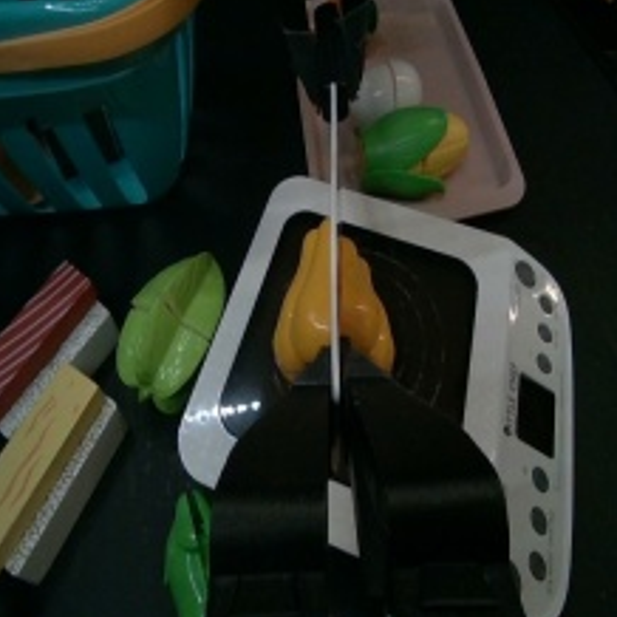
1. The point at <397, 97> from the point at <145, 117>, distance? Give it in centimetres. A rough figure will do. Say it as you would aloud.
sixteen centimetres
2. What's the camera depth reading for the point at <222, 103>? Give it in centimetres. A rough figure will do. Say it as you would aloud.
thirty-two centimetres
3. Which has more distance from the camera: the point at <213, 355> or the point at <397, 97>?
the point at <397, 97>
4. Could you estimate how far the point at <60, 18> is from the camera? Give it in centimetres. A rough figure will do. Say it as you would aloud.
eighteen centimetres
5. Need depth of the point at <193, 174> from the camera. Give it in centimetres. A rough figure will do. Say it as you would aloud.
twenty-nine centimetres
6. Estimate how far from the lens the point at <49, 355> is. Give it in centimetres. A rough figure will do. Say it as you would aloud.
twenty-one centimetres
